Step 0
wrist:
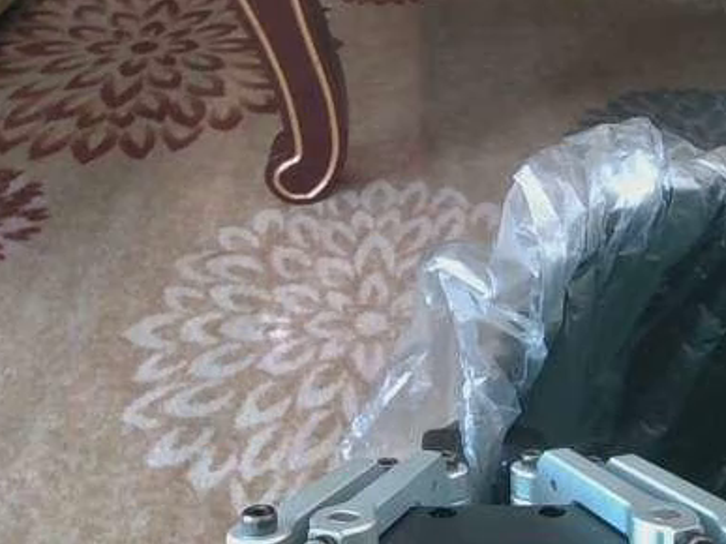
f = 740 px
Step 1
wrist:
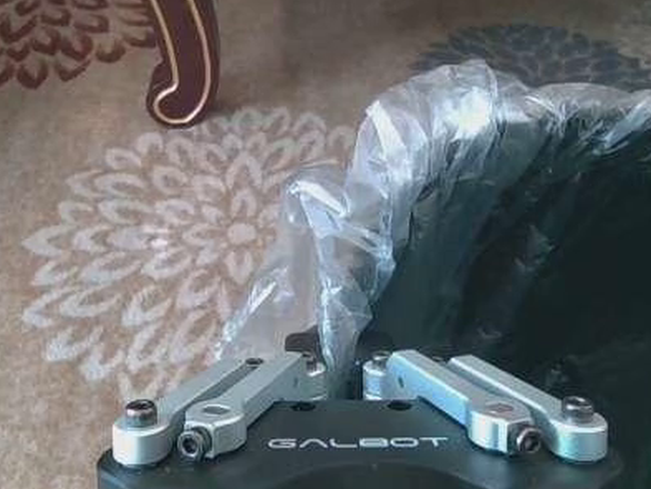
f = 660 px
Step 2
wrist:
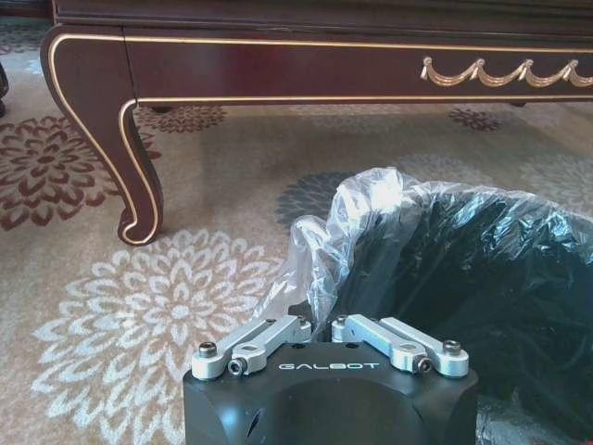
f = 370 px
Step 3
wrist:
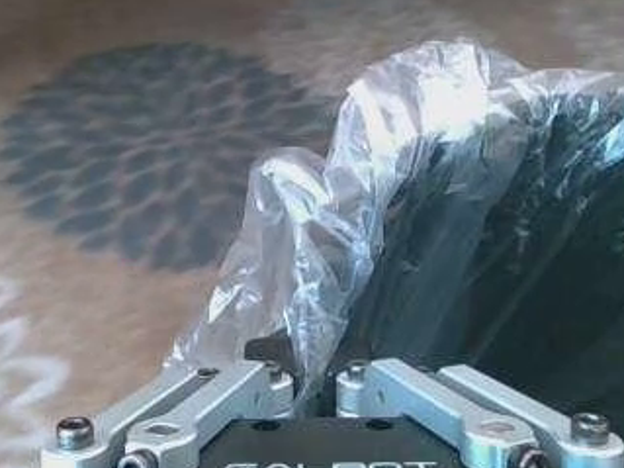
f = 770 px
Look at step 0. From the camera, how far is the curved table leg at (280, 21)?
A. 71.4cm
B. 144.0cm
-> A.
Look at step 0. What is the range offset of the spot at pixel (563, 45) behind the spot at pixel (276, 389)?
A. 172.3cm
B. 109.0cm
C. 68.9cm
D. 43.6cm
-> D.
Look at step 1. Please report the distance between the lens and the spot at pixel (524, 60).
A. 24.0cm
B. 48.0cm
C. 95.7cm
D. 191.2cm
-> C.
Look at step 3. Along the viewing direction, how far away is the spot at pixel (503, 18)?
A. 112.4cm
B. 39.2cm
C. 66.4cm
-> A.
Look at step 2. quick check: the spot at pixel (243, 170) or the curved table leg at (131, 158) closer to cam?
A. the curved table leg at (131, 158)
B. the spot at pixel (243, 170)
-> A.
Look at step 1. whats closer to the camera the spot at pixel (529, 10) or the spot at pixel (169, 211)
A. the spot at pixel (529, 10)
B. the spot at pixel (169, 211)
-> B.
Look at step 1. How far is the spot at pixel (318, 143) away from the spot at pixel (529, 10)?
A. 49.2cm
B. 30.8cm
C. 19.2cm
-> A.
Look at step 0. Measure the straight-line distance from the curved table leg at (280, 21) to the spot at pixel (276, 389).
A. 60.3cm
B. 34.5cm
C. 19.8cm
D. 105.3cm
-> B.
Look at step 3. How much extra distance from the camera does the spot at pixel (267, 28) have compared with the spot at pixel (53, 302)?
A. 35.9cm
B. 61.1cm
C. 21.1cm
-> A.
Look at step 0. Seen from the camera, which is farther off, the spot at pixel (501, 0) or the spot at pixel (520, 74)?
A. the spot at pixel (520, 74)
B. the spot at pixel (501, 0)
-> B.
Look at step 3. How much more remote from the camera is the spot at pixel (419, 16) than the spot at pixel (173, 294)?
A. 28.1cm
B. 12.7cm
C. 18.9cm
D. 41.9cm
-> D.
